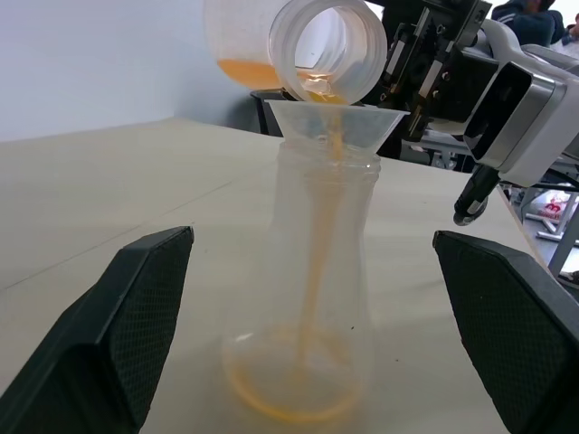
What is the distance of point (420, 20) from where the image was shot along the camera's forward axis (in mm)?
168

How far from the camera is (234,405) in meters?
0.182

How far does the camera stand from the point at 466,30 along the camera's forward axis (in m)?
0.158

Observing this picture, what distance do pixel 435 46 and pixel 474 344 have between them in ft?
0.468

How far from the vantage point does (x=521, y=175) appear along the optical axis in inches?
6.16

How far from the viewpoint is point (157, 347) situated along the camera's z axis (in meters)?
0.075

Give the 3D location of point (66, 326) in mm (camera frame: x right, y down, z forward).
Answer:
(-36, 18, 57)

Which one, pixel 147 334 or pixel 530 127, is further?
pixel 530 127

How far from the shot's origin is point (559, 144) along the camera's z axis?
0.478ft

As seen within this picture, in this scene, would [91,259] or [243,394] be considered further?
[91,259]

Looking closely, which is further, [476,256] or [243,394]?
[243,394]

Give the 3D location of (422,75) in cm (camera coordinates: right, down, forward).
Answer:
(6.6, -7.1, 17.6)

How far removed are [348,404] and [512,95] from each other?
17.2cm

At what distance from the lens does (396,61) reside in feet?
0.574

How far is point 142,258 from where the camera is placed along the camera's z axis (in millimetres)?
71

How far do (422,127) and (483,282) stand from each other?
0.391ft

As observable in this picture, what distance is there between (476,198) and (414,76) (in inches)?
3.02

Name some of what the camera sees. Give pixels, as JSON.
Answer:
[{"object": "small clear funnel", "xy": [336, 121]}]
